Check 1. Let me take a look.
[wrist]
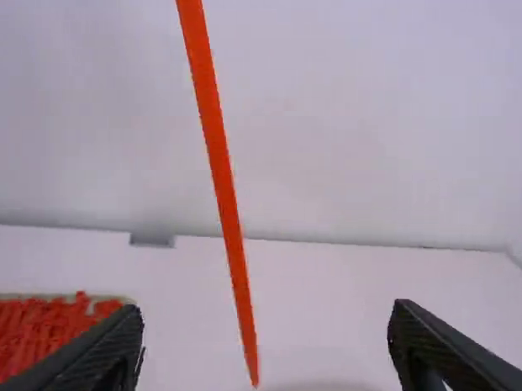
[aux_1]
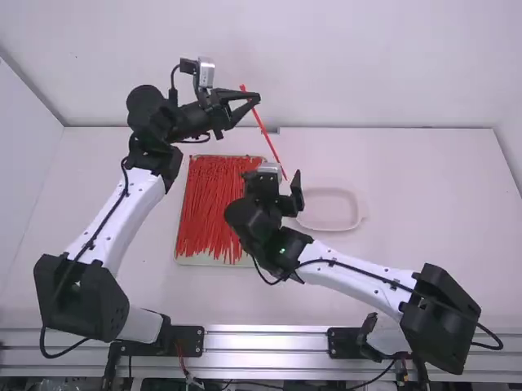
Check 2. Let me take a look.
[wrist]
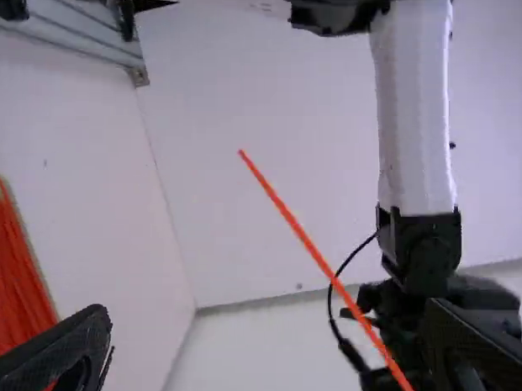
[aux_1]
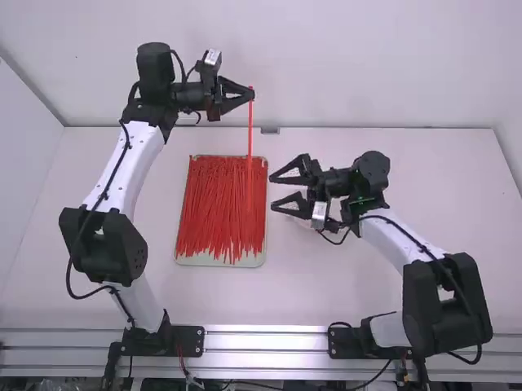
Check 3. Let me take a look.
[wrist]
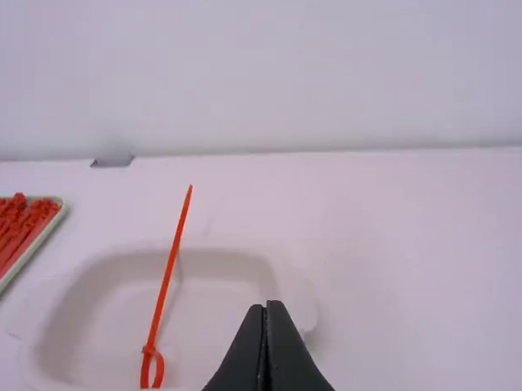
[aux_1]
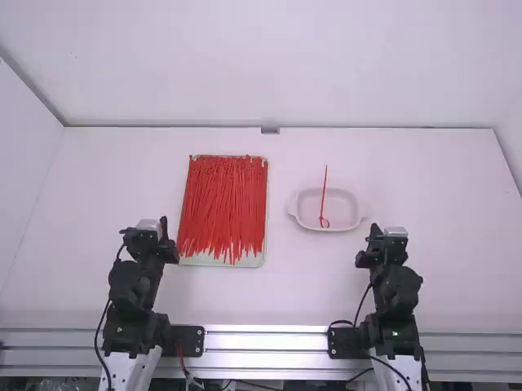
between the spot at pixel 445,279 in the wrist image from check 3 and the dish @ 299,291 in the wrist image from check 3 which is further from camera the spot at pixel 445,279 in the wrist image from check 3
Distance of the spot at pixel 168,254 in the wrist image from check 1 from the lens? 49.9 cm
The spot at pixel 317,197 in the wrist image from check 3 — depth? 45.0 cm
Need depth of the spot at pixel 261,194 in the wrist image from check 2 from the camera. 84.7 cm
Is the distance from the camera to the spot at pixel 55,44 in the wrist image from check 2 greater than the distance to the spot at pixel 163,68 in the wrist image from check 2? no
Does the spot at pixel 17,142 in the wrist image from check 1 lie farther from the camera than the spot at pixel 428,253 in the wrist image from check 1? no
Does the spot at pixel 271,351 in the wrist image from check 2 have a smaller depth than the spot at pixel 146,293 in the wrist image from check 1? no
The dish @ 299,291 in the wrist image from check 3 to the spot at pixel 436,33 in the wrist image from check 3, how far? 44.4 cm
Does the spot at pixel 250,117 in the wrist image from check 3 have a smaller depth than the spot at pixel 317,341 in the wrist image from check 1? no
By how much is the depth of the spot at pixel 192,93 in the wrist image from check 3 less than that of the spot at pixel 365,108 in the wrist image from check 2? 25.4 cm
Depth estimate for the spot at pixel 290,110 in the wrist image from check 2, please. 79.2 cm
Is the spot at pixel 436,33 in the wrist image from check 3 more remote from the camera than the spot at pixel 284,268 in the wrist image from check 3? yes
